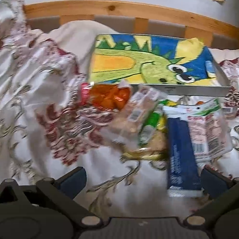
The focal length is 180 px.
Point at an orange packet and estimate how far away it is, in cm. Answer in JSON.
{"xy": [110, 99], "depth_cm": 32.6}
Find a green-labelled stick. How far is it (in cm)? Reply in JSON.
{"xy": [151, 124], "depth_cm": 27.6}
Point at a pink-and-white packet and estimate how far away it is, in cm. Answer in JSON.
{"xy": [209, 132], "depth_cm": 28.7}
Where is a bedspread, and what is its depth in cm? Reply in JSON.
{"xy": [10, 102], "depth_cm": 22.3}
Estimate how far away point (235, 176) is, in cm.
23.0
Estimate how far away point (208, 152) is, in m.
0.261
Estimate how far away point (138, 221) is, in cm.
6.0
